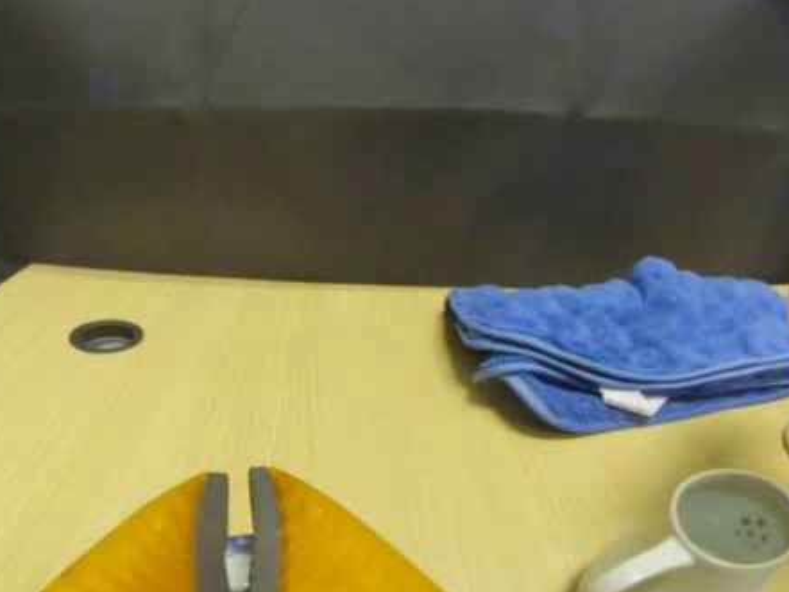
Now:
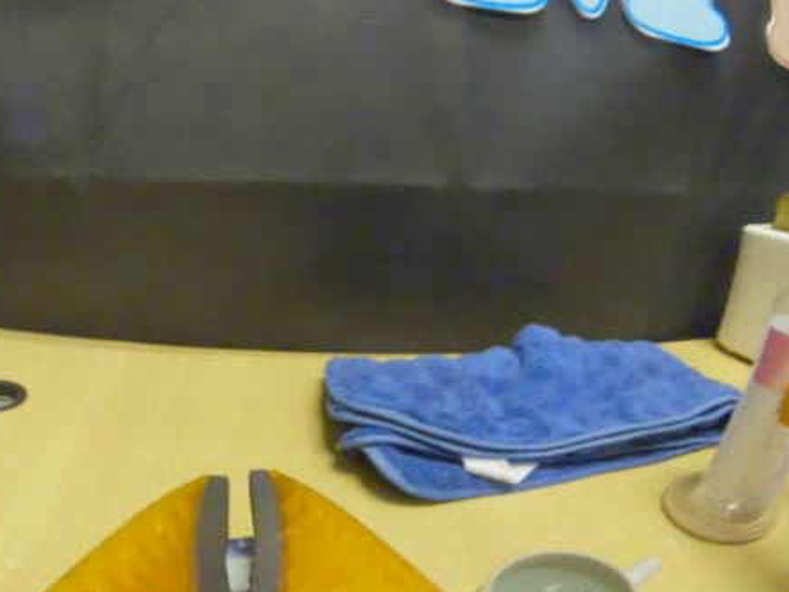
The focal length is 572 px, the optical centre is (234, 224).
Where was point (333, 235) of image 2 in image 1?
[453, 166]
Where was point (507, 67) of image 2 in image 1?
[614, 0]
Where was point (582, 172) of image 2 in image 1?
[691, 107]
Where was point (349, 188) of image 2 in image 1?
[469, 118]
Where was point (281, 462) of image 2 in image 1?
[406, 401]
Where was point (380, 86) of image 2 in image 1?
[493, 15]
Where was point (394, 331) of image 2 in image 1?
[513, 268]
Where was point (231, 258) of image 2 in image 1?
[351, 190]
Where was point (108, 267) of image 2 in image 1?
[223, 202]
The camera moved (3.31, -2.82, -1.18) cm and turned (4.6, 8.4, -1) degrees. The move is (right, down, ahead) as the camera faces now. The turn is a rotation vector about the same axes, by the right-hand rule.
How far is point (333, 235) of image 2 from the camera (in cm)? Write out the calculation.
In image 1: (453, 166)
Lens distortion: too large to triangulate
Estimated depth ≈ 52.4 cm
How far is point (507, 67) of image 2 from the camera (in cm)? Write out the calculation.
In image 1: (614, 0)
Lens distortion: too large to triangulate
Estimated depth ≈ 49.0 cm
